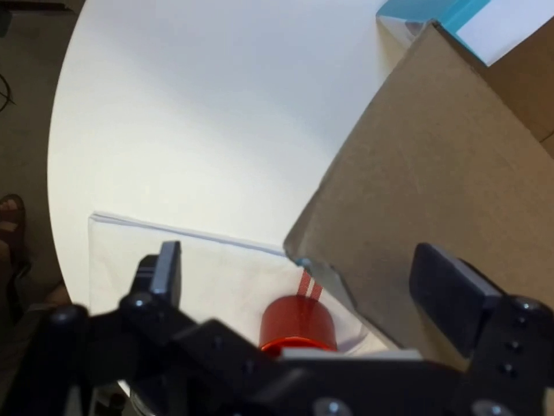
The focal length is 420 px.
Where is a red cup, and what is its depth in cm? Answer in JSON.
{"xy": [298, 327], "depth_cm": 41.6}
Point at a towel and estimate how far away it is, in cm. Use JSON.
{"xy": [239, 273], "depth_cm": 47.9}
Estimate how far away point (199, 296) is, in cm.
50.4
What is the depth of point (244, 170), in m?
0.437
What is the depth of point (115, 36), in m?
0.411
